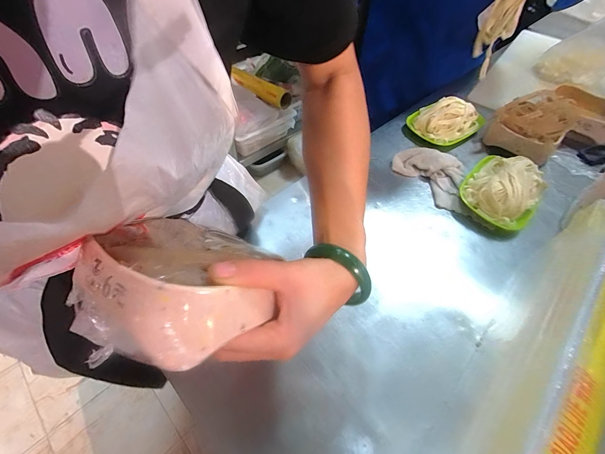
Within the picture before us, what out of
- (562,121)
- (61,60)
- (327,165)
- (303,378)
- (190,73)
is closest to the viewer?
(61,60)

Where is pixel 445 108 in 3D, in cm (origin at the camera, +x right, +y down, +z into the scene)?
(29.5, -24.3, 59.9)

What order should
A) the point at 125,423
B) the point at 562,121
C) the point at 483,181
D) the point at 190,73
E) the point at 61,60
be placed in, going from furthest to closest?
the point at 125,423
the point at 562,121
the point at 483,181
the point at 190,73
the point at 61,60

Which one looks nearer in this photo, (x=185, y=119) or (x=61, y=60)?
(x=61, y=60)

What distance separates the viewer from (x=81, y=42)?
0.120 m

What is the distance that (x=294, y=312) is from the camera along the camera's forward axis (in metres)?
0.197

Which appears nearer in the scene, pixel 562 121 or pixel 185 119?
pixel 185 119

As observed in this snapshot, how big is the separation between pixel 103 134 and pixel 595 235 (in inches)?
18.43

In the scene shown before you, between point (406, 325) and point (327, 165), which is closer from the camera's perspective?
point (327, 165)

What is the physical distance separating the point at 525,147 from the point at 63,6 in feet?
2.258

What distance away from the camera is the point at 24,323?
259 millimetres

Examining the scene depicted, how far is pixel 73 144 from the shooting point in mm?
144

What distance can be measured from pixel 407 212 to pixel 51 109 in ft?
1.498

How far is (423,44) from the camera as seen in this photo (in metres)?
0.668

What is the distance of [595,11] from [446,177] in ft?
3.697

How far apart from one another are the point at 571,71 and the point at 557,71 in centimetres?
3.1

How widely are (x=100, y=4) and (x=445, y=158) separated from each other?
1.716 feet

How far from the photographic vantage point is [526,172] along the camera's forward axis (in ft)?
1.550

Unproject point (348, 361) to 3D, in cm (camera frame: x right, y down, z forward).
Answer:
(5.4, 15.8, 34.1)

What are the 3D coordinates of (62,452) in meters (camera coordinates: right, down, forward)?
(-0.723, 0.679, 0.878)

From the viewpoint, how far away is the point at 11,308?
0.824 feet

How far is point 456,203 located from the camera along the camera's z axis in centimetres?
49.2

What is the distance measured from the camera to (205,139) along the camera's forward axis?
18.4 centimetres
